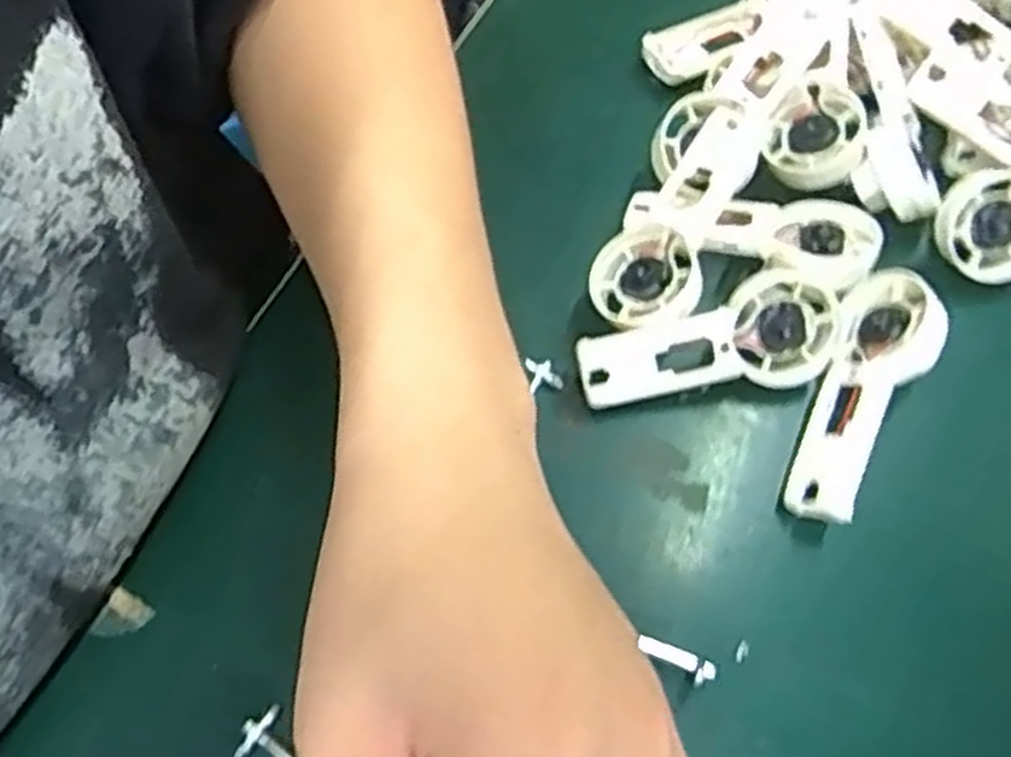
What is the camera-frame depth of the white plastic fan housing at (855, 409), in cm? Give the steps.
Edge pixels: (908, 269), (829, 522)
Actual size parallel to the image plane ≈ 9.3 cm
Size in pixels = sqrt((908 - 829)^2 + (522 - 269)^2) = 265 px
Focal length ≈ 910 px
Depth = focal length * actual size / size in pixels = 910 * 9.3 / 265 = 31.9 cm
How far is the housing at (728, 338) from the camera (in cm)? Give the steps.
Edge pixels: (575, 353), (841, 323)
Actual size parallel to the image plane ≈ 9.6 cm
Size in pixels = sqrt((841 - 575)^2 + (353 - 323)^2) = 268 px
Depth = focal length * actual size / size in pixels = 910 * 9.6 / 268 = 32.6 cm
